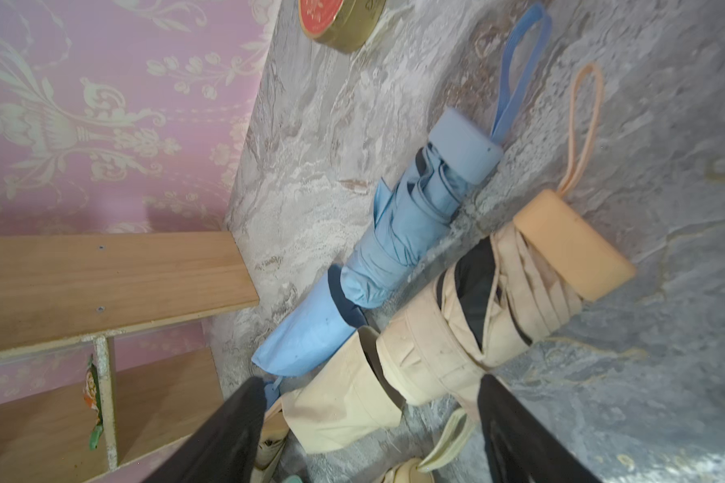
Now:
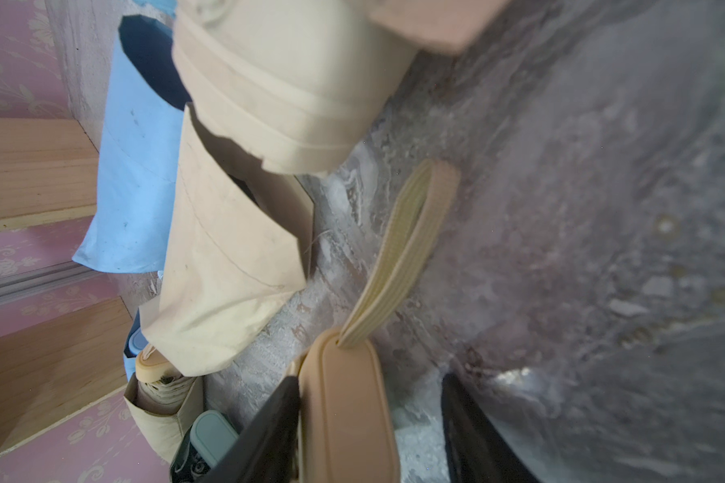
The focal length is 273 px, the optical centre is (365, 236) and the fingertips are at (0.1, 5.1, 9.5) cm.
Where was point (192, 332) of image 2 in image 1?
[323, 431]
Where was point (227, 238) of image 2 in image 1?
[367, 400]
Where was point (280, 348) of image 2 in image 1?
[366, 449]
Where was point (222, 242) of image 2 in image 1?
[364, 401]
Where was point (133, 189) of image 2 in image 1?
[310, 344]
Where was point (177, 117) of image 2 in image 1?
[348, 328]
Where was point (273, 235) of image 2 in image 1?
[391, 407]
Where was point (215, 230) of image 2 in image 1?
[362, 394]
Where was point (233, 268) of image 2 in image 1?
[366, 414]
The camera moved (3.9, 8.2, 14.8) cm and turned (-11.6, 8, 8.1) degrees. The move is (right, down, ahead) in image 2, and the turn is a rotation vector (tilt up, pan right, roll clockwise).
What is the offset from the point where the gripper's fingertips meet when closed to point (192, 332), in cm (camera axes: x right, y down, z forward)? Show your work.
Match in image 1: (323, 431)
Lens distortion: small
With the camera's turn undone = (323, 431) rotated by (11.6, -8, -8.1) degrees = (312, 367)
Shift in x = 312 - 192 = 120 px
Pixels from centre = 312 - 365 = -53 px
Depth = (focal length · move right - pixels from centre · move ahead) / shift = (273 · 3.9 - (-53) · 14.8) / 120 = (1064.7 - (-784.4)) / 120 = 1849.1 / 120 = 15.4 cm
Right of the camera ≈ -9.8 cm
Down from the camera ≈ 5.0 cm
From the fingertips = (right, down, depth) - fingertips = (-9.8, 5.0, 15.4) - (0.1, 5.1, 9.5) = (-9.9, -0.1, 5.9) cm
Between the fingers? no
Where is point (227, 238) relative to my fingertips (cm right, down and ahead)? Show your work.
Match in image 1: (367, 400)
Lens distortion: small
With the camera's turn undone = (367, 400) rotated by (11.6, -8, -8.1) degrees = (348, 333)
Shift in x = 348 - 227 = 121 px
Pixels from centre = 348 - 365 = -17 px
Depth = (focal length · move right - pixels from centre · move ahead) / shift = (273 · 3.9 - (-17) · 14.8) / 121 = (1064.7 - (-251.6)) / 121 = 1316.3 / 121 = 10.9 cm
Right of the camera = (x - centre x) · depth / focal length = (227 - 365) · 10.9 / 273 = -5.5 cm
Down from the camera = (y - centre y) · depth / focal length = (238 - 236) · 10.9 / 273 = 0.1 cm
From the fingertips = (right, down, depth) - fingertips = (-5.5, 0.1, 10.9) - (0.1, 5.1, 9.5) = (-5.6, -5.0, 1.4) cm
Between the fingers? no
